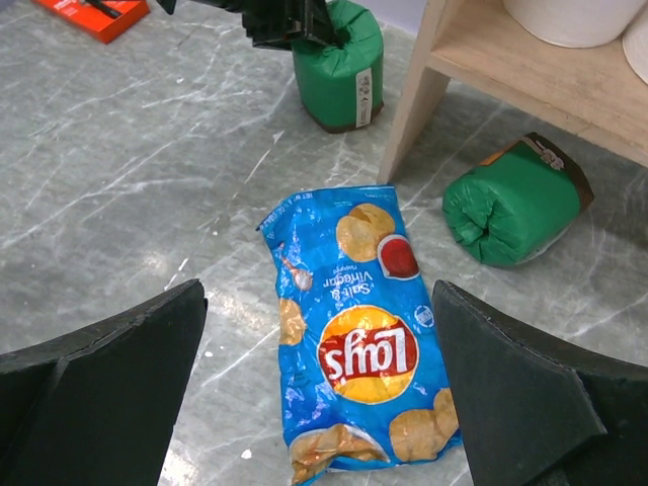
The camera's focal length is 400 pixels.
Depth estimate for the spot at x=565, y=337, please. Measure in meters. Just the number.
0.448
Where in the image do you see the upright green paper towel roll, and how far from the camera (in meters)? Not visible? Then just say "N/A".
x=339, y=66, 0.454 m
is there a blue chip bag here
(yes/no)
Yes.
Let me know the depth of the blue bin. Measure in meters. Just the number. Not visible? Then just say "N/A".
N/A
Please tell me the depth of the spot at x=378, y=225 as seen from the camera. Measure in meters. Just the number.
0.458
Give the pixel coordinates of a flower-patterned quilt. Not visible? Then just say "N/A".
N/A
